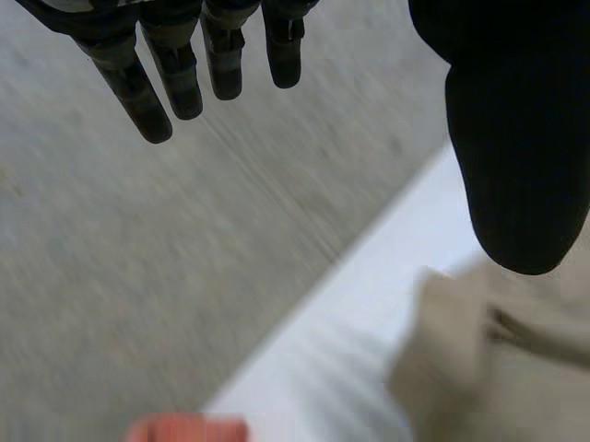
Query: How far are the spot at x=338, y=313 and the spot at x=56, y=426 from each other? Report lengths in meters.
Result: 0.386
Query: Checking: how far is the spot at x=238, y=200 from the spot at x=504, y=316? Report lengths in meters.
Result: 0.378
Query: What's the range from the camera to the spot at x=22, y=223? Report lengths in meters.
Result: 0.432
